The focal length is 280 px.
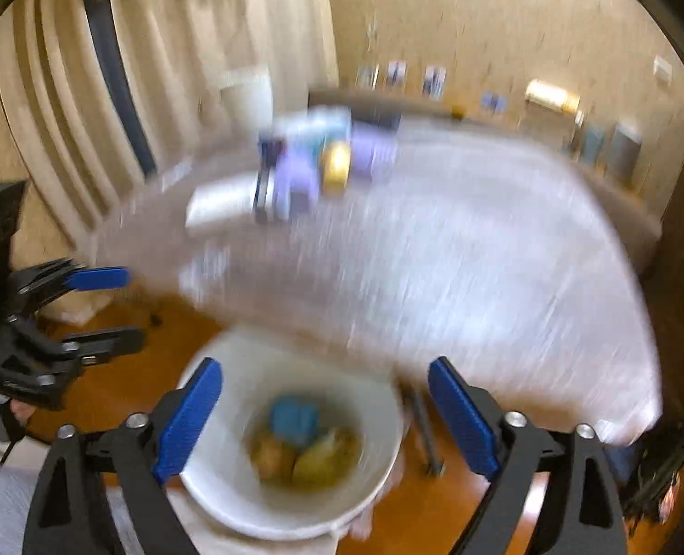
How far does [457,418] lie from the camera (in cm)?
7.9

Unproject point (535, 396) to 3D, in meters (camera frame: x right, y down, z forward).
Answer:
(0.113, 0.066, 0.123)

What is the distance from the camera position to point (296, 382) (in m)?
0.46

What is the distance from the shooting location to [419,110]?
107.1cm

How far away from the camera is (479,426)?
67mm

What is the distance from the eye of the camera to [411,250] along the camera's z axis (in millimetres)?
208

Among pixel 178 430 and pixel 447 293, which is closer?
pixel 178 430

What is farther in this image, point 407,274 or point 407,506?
point 407,506

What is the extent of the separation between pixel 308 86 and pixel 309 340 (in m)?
1.76

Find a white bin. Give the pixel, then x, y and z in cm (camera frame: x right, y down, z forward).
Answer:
(290, 498), at (-7.0, 32.5, 31.6)

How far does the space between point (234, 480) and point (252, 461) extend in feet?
0.32

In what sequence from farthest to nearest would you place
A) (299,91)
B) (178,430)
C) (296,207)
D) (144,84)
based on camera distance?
1. (299,91)
2. (144,84)
3. (296,207)
4. (178,430)

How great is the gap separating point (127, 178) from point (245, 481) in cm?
136.2

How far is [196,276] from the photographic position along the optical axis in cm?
20.6

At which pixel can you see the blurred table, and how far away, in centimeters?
[479,264], 19.3 centimeters

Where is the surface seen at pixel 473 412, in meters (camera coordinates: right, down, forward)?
(0.041, 0.041, 0.072)

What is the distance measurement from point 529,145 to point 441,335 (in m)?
0.42

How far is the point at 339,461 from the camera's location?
1.300ft

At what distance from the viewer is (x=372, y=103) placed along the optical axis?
1.22 meters
